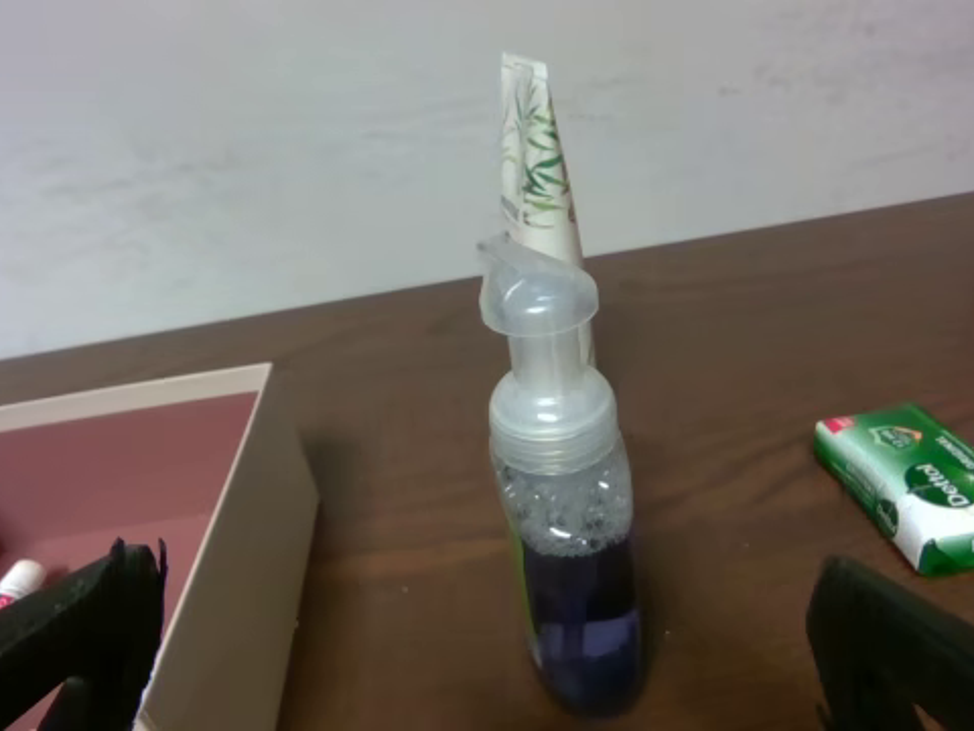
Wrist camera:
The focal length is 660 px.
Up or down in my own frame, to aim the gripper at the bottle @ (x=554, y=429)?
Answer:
down
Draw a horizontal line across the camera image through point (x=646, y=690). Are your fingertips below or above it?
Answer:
above
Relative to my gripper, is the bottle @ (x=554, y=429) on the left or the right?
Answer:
right
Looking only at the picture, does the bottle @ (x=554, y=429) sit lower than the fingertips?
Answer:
no
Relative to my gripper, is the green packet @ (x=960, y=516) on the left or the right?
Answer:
right
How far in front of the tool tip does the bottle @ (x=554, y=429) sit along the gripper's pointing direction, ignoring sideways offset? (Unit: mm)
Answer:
95 millimeters
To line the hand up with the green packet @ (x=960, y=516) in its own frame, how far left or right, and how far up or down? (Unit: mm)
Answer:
198 millimeters to the right / 100 millimeters down
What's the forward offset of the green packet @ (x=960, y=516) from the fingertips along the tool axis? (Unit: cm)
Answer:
15 centimeters
